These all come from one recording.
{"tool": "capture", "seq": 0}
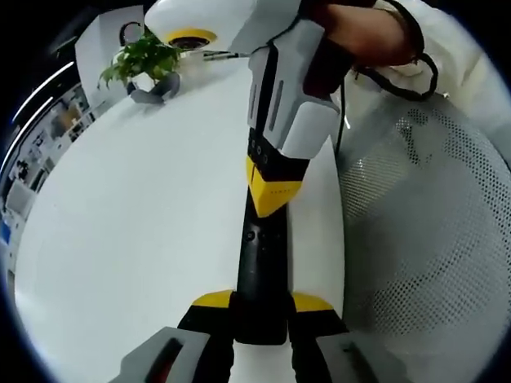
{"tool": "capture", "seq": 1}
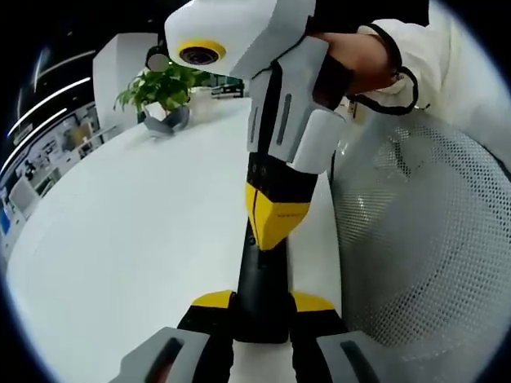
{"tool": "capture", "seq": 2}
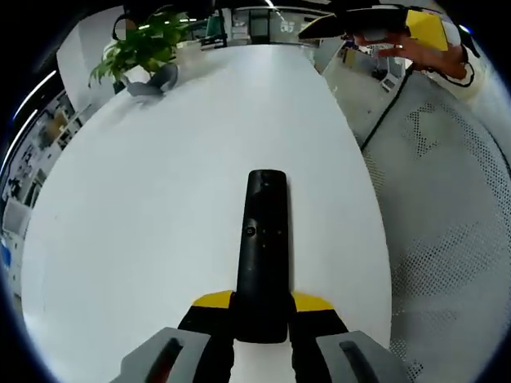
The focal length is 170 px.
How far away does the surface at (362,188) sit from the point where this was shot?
172 mm
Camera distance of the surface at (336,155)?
204 mm
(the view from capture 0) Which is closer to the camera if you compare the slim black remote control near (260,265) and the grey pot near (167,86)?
the slim black remote control
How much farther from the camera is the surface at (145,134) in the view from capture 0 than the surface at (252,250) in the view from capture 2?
190 mm
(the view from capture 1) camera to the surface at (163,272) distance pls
136 mm
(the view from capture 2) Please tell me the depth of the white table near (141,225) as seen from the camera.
164 mm
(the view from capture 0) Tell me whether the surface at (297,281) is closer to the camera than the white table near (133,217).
yep
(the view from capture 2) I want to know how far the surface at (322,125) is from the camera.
244 mm
